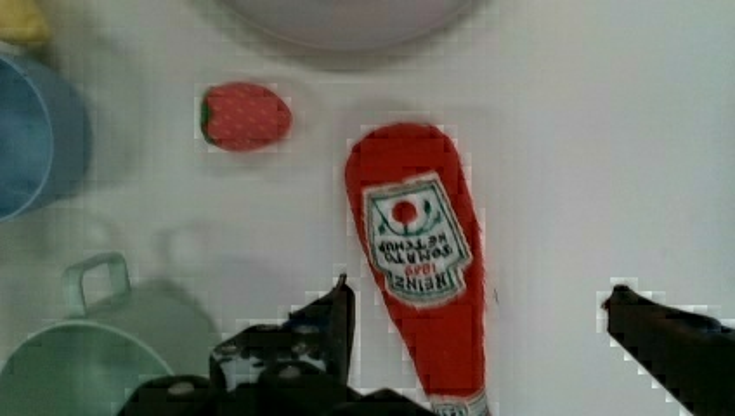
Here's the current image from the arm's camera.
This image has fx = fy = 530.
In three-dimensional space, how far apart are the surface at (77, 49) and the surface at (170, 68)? 6.3 centimeters.
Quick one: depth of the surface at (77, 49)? 35.7 centimeters.
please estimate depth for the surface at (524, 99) 36.1 centimeters.
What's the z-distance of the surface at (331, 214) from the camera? 36.0 centimeters.
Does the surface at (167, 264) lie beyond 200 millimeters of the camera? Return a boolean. True
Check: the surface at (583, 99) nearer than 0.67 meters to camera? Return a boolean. True
